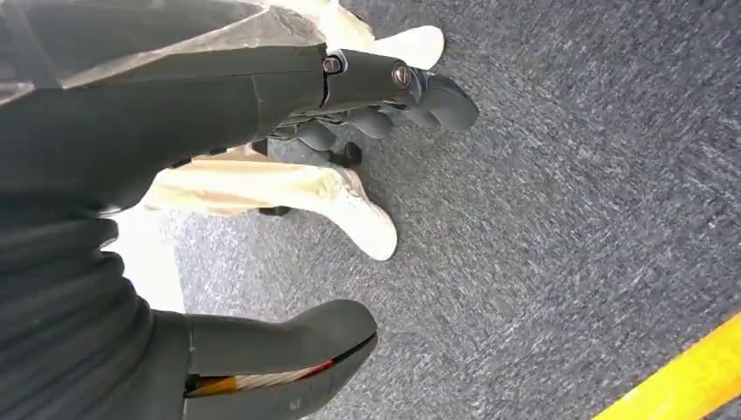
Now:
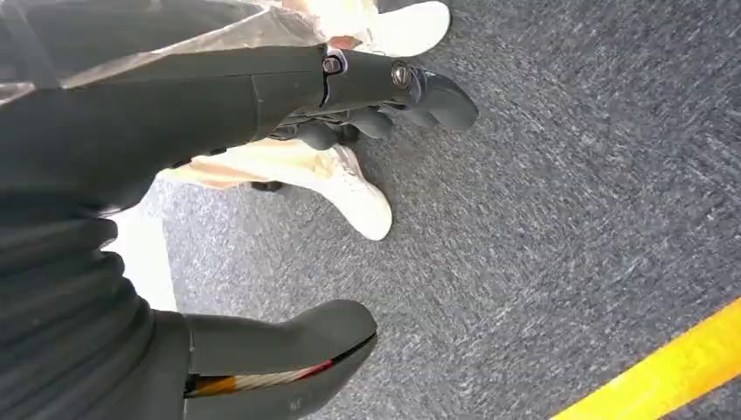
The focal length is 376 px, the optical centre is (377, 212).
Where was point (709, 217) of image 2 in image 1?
[711, 225]
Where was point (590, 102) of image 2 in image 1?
[584, 116]
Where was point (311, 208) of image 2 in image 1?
[318, 231]
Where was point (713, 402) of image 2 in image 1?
[730, 415]
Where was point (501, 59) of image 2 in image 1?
[495, 78]
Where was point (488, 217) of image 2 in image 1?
[491, 233]
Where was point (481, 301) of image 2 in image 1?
[489, 318]
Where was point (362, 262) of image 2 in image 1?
[369, 283]
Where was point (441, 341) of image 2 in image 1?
[451, 360]
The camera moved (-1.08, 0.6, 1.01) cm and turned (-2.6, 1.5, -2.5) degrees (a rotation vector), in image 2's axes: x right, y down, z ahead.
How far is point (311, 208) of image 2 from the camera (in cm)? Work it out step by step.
Match in image 1: (318, 231)
Lens distortion: small
With the camera's turn undone = (318, 231) rotated by (2.6, -1.5, 2.5) degrees = (308, 211)
Parallax in x = 308 - 311 = -3 px, too small to triangulate
Estimated depth ≈ 93.3 cm
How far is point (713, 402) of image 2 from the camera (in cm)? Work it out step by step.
Match in image 1: (730, 415)
Lens distortion: small
With the camera's turn undone = (730, 415) rotated by (2.6, -1.5, 2.5) degrees = (696, 403)
Parallax in x = 696 - 713 = -17 px
Pixels from centre = 696 - 377 = 319 px
Depth = (focal length * move right - pixels from centre * move ahead) / parallax = (376 * (-1.08) - 319 * 1.01) / (-17) = (-406.08 - 322.19) / (-17) = -728.27 / (-17) = 42.8 cm
